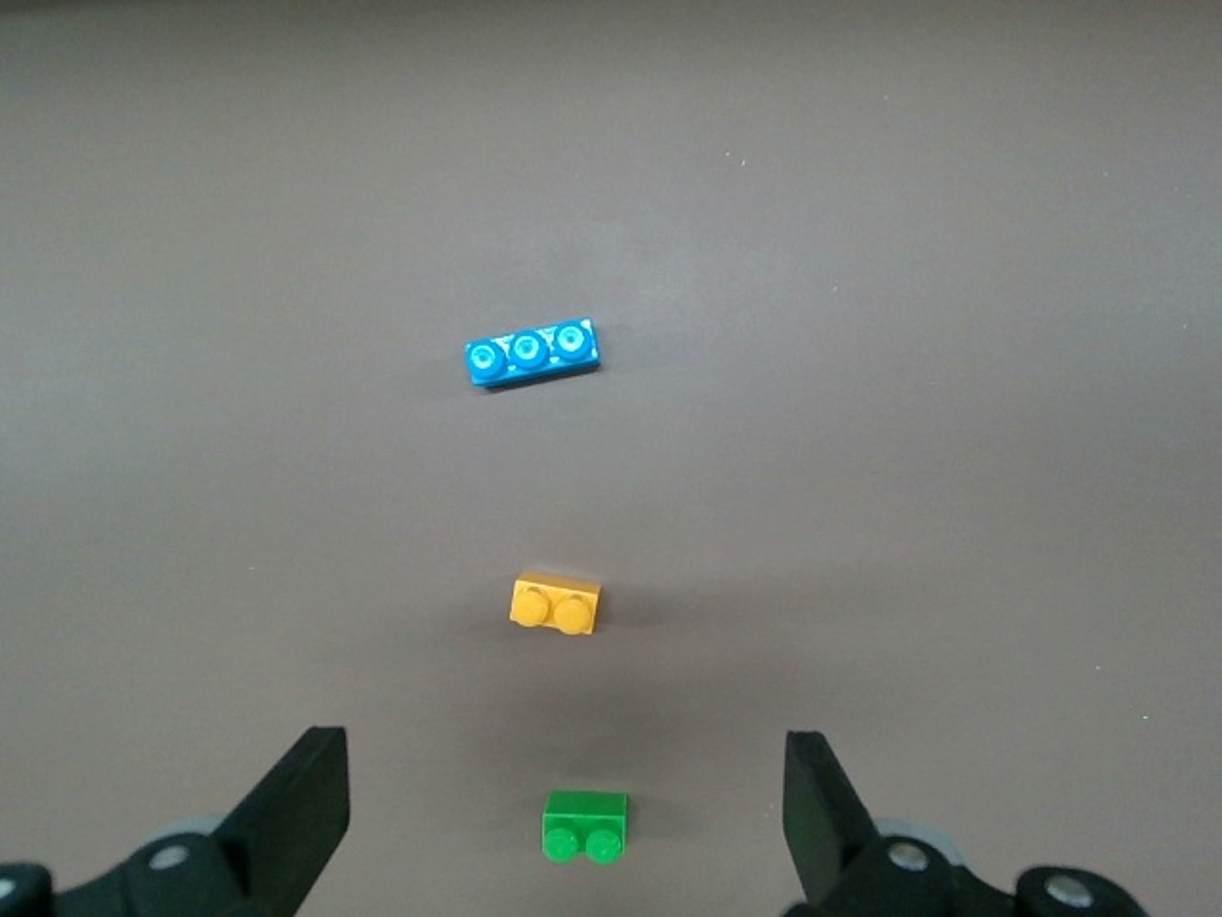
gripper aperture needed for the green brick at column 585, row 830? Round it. 6 cm.
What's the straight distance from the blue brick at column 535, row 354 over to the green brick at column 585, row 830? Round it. 35 cm.
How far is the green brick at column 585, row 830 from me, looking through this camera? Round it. 55 cm.
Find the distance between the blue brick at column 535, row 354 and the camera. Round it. 53 cm.
